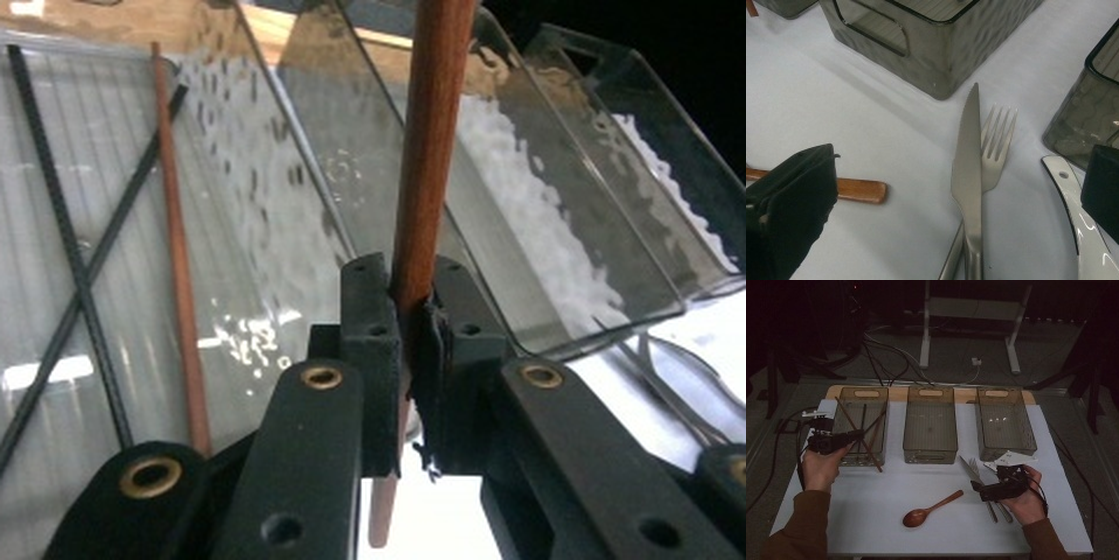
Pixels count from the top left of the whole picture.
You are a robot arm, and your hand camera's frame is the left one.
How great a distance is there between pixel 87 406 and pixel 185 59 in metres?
0.204

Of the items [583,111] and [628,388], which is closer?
[628,388]

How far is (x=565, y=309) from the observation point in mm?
358

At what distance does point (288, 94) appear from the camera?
1.108ft

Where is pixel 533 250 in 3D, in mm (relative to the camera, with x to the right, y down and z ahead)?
(116, -21, 374)

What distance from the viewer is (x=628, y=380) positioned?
36.5 cm

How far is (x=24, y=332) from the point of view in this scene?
0.617 feet

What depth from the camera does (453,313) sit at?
8.6 centimetres

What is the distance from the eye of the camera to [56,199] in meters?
0.214

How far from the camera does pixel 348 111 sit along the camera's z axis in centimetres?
28.5

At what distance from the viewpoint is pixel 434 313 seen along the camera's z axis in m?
0.088

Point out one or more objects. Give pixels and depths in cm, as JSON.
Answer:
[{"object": "brown chopstick", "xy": [430, 153], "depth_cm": 7.8}]

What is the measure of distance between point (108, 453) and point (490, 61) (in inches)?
14.12

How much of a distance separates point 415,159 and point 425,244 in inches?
0.60

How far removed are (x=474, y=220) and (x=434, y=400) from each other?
301 mm

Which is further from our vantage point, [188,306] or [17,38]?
[17,38]

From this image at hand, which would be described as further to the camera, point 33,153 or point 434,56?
point 33,153

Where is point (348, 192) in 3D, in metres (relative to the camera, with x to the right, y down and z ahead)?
(-0.015, -0.051, 0.294)
